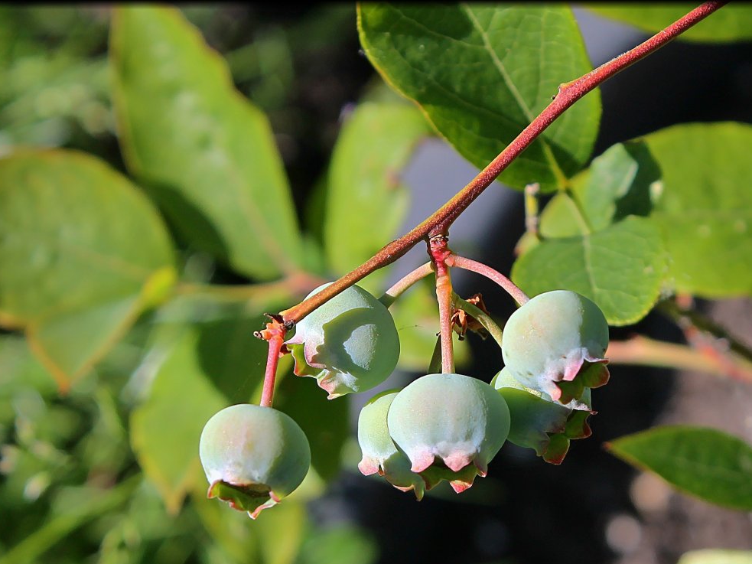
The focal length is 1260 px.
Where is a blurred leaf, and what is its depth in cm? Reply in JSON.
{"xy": [70, 255], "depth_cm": 17.3}
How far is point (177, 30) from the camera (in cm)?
17.3
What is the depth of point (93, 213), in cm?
17.5
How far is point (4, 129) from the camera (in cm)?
26.6
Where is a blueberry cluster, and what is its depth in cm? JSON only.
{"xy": [423, 407], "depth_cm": 10.6}
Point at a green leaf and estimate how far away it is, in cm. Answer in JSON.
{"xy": [200, 143], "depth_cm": 17.9}
